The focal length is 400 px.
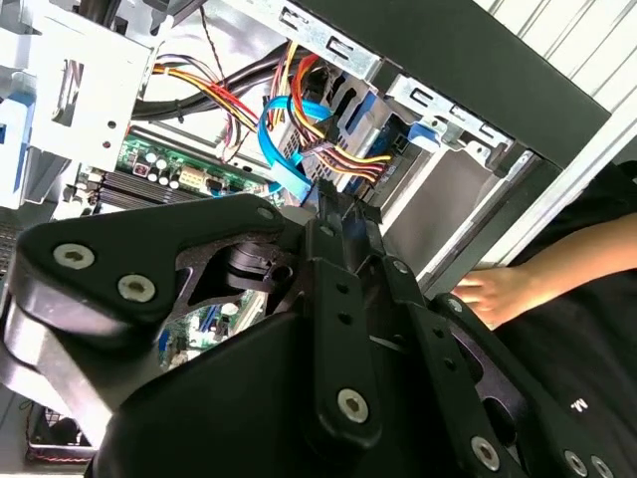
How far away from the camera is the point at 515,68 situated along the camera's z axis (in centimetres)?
18.3

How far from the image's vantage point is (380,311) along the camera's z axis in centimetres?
11.3

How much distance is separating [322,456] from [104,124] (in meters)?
0.167

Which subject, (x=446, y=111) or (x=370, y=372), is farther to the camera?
(x=446, y=111)

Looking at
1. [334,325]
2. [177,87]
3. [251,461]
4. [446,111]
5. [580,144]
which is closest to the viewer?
[251,461]

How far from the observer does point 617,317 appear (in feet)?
2.017

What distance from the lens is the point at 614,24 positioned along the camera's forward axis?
364 mm

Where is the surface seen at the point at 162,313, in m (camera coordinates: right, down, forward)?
(-0.026, 0.013, 0.067)

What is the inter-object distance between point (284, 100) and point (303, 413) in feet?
0.632

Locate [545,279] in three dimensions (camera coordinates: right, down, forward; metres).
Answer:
(0.311, 0.058, 0.532)

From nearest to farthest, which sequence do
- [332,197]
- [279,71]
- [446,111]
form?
[332,197], [446,111], [279,71]

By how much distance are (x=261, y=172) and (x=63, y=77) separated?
223mm

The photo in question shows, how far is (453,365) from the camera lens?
8.6cm

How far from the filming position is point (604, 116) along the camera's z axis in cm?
20.8

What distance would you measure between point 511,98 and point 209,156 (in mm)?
248

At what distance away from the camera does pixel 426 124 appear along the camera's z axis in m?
0.207

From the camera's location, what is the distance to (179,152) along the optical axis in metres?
0.339

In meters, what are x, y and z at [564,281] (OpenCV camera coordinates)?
(0.343, 0.061, 0.540)

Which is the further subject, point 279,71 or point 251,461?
point 279,71

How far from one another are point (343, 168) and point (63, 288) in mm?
171

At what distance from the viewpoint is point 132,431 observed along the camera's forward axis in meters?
0.053

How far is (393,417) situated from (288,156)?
282mm

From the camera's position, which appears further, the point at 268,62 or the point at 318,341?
the point at 268,62
